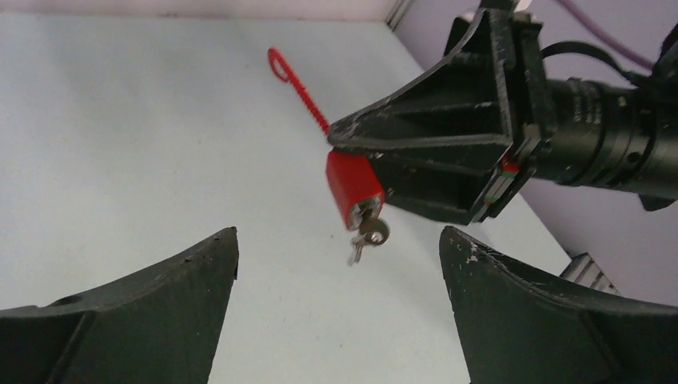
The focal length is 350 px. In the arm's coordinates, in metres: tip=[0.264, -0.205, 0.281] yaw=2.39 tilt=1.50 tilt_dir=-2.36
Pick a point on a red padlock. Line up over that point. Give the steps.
Red padlock: at (352, 186)
Going straight down, the gripper lands at: (231, 352)
Gap right in the image ≈ 0.002 m
Gap up in the image ≈ 0.020 m
Image right, in the arm's axes = (cos(yaw), sin(yaw)) = (cos(2.39), sin(2.39)) = (-0.731, 0.683)
Image up, in the arm's axes = (-sin(yaw), cos(yaw)) = (-0.683, -0.731)
Move = gap right × image right + gap up × image up = 0.002 × (-0.731, 0.683) + 0.020 × (-0.683, -0.731) = (-0.015, -0.013) m
New position = tip + move = (0.264, -0.205) + (-0.015, -0.013) = (0.249, -0.218) m
Distance to move = √((-0.015)² + (-0.013)²) = 0.01985 m
Lined up before the move (within 0.02 m)? 0.01985 < 0.02, so yes
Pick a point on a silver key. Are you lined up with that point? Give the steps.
Silver key: at (370, 234)
Going straight down, the gripper lands at: (231, 352)
Gap right in the image ≈ 0.016 m
Gap up in the image ≈ 0.004 m
Image right, in the arm's axes = (cos(yaw), sin(yaw)) = (cos(2.39), sin(2.39)) = (-0.731, 0.683)
Image up, in the arm's axes = (-sin(yaw), cos(yaw)) = (-0.683, -0.731)
Move = gap right × image right + gap up × image up = 0.016 × (-0.731, 0.683) + 0.004 × (-0.683, -0.731) = (-0.014, 0.008) m
New position = tip + move = (0.264, -0.205) + (-0.014, 0.008) = (0.250, -0.197) m
Distance to move = √((-0.014)² + 0.008²) = 0.016 m
Lined up (within 0.02 m)? 0.016 < 0.02, so yes
